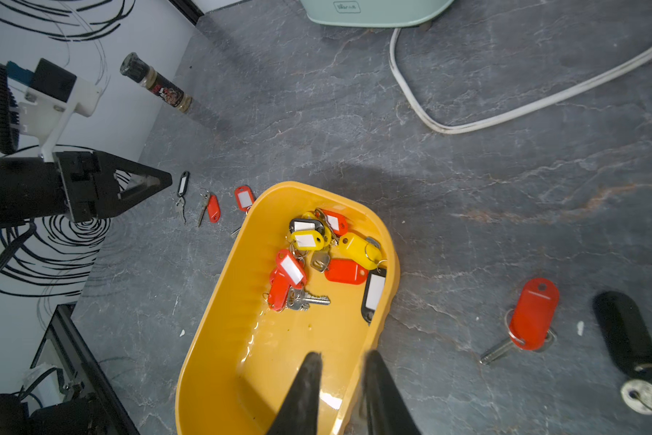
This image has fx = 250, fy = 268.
Operator: If a cloth is pulled across the picture starting from the left edge, which gets covered first: the red tag at column 535, row 310 or the red-tagged key at column 346, row 272?
Robot: the red-tagged key
Operator: Would a small rightward shift of the gripper, as seen by the wrist camera, take it away from or toward the round-headed black-tagged key at column 622, row 325?
Robot: toward
Operator: Which image half, right or left, should the arm drop a lid in so it is on the other side from the red tag at column 535, row 310?
Robot: left
Operator: If the red-tagged key at column 346, row 272 slid into the round-headed black-tagged key at column 622, row 325, which way would the round-headed black-tagged key at column 622, row 325 get knocked from the camera's view, left or right?
Robot: right
